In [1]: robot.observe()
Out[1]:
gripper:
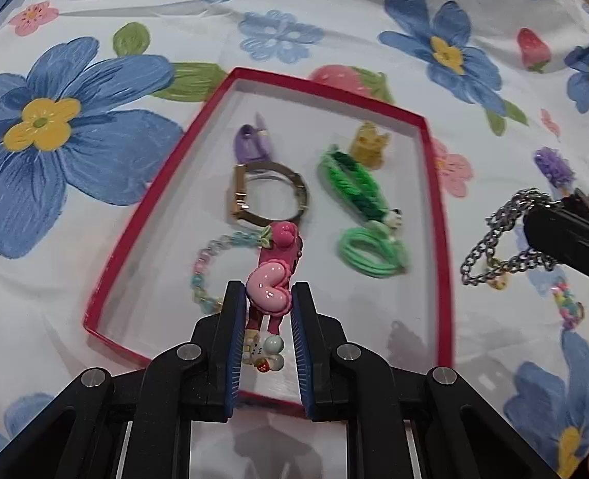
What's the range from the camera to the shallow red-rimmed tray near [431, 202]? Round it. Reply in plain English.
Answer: From where the picture was taken, the shallow red-rimmed tray near [431, 202] is about 25 centimetres away.
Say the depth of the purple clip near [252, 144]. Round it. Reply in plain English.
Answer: From the lens, the purple clip near [252, 144] is about 25 centimetres away.
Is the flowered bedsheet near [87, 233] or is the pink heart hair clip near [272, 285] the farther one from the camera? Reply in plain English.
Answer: Checking the flowered bedsheet near [87, 233] against the pink heart hair clip near [272, 285], the farther from the camera turns out to be the flowered bedsheet.
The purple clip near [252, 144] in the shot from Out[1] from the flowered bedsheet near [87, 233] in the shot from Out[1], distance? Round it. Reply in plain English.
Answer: The direct distance between the purple clip near [252, 144] in the shot from Out[1] and the flowered bedsheet near [87, 233] in the shot from Out[1] works out to 15 centimetres.
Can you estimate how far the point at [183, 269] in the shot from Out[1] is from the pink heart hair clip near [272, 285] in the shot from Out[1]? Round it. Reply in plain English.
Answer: The 3D distance between the pink heart hair clip near [272, 285] in the shot from Out[1] and the point at [183, 269] in the shot from Out[1] comes to 10 centimetres.
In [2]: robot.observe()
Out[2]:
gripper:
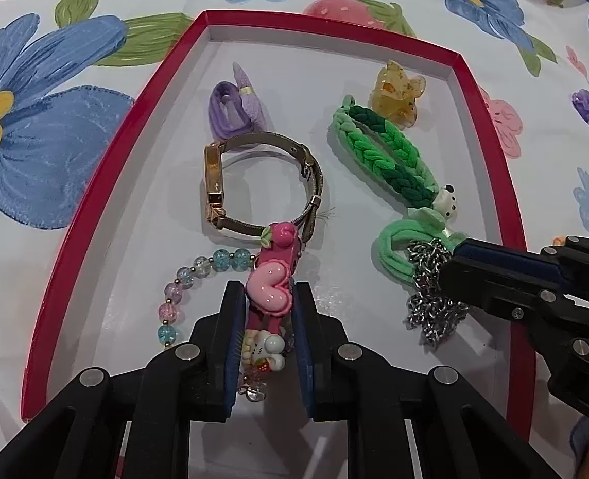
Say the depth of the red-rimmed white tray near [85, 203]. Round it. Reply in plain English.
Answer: The red-rimmed white tray near [85, 203] appears at a camera distance of 12 centimetres.
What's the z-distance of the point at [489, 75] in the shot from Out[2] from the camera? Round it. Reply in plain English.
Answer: The depth of the point at [489, 75] in the shot from Out[2] is 23 centimetres.
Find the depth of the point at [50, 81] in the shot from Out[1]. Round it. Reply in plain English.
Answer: Measured from the camera, the point at [50, 81] in the shot from Out[1] is 23 centimetres away.
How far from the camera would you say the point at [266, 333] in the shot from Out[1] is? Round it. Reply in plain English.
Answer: The camera sees the point at [266, 333] in the shot from Out[1] at a depth of 12 centimetres.
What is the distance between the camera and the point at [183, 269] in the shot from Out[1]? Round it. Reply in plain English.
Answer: Relative to the camera, the point at [183, 269] in the shot from Out[1] sits at a depth of 19 centimetres.
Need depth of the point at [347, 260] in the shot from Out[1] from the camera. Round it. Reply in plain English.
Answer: The estimated depth of the point at [347, 260] in the shot from Out[1] from the camera is 23 centimetres.
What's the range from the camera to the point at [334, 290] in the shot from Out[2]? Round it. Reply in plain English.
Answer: The depth of the point at [334, 290] in the shot from Out[2] is 14 centimetres.
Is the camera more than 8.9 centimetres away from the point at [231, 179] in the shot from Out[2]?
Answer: Yes.
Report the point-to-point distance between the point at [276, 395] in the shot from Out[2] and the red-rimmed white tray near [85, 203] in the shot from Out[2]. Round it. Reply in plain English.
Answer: A straight line from the point at [276, 395] in the shot from Out[2] to the red-rimmed white tray near [85, 203] in the shot from Out[2] would be 12 centimetres long.
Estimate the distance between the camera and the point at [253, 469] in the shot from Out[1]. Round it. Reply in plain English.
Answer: The point at [253, 469] in the shot from Out[1] appears at a camera distance of 13 centimetres.
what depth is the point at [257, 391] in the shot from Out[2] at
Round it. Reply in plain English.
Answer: The depth of the point at [257, 391] in the shot from Out[2] is 12 centimetres.
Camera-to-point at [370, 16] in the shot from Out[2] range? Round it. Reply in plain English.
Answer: The z-distance from the camera to the point at [370, 16] in the shot from Out[2] is 23 centimetres.
